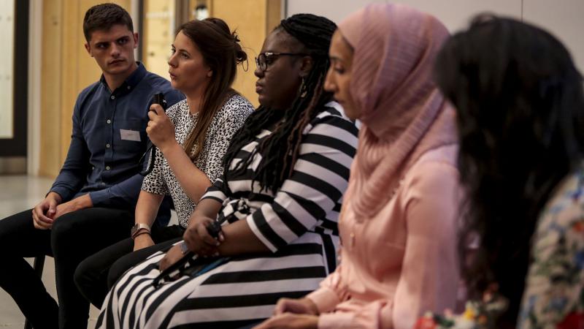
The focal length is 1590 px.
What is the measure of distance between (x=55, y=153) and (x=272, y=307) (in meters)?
15.7

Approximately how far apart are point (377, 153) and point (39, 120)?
17.5 metres

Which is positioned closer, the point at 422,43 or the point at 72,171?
the point at 422,43

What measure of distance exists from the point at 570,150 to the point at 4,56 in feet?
62.8

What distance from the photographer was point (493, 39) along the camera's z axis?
8.32 ft

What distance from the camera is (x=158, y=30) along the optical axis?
17.2 meters

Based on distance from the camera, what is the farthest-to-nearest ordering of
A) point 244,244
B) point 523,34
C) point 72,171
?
1. point 72,171
2. point 244,244
3. point 523,34

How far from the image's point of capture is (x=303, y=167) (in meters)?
4.55

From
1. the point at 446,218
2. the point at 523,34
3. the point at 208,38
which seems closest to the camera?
the point at 523,34

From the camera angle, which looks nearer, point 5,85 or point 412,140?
point 412,140

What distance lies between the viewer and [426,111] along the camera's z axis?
3.48 meters

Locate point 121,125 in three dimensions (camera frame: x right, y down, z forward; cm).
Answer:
(-75, -17, 697)

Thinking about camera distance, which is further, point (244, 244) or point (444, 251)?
point (244, 244)

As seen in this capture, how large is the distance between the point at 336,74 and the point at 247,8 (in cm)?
925

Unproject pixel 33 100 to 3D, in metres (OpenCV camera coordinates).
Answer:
(-3.42, -0.85, 20.99)

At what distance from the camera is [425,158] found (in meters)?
3.36

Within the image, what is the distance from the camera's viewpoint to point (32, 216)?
22.5ft

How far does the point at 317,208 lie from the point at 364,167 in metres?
0.87

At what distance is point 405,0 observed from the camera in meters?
9.27

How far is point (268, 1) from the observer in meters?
12.1

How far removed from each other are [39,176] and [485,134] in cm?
1838

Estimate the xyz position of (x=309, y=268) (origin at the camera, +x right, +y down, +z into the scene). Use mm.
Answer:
(51, 307, 4686)

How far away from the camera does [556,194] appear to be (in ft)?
7.75
